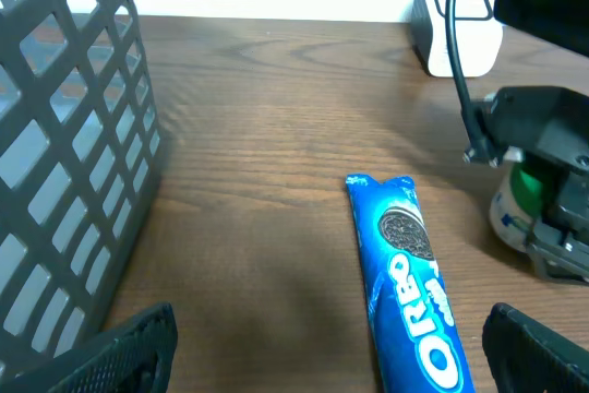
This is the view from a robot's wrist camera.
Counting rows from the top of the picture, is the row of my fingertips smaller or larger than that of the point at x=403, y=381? The row number is smaller for the fingertips.
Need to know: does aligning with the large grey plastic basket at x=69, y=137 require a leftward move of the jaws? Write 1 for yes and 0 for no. 1
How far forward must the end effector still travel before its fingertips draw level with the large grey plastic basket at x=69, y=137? It's 0.076 meters.
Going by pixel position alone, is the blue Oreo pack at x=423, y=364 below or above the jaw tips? In the photo, the blue Oreo pack at x=423, y=364 is below the jaw tips.
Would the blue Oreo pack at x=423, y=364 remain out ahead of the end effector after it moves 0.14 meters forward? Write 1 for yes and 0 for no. 0
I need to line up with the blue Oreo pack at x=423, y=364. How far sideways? Roughly 0.056 meters to the right for the blue Oreo pack at x=423, y=364.
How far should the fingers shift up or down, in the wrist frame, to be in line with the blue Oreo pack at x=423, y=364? Move 0.103 meters down.
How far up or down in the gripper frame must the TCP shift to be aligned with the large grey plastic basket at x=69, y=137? 0.029 meters up in the tool frame.
